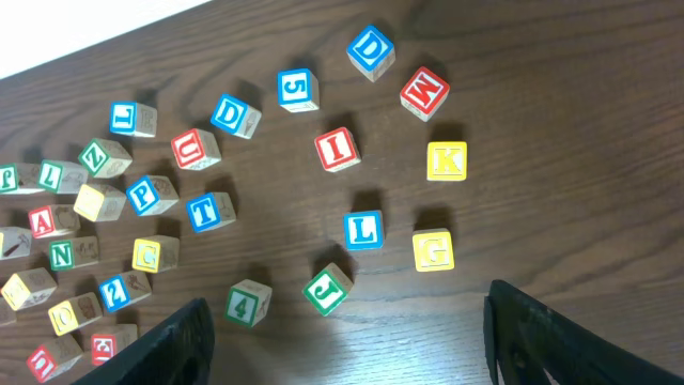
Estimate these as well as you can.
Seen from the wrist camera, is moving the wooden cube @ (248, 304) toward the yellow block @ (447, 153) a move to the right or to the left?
right
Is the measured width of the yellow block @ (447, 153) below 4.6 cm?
Yes.
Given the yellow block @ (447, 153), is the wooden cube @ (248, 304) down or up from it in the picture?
down
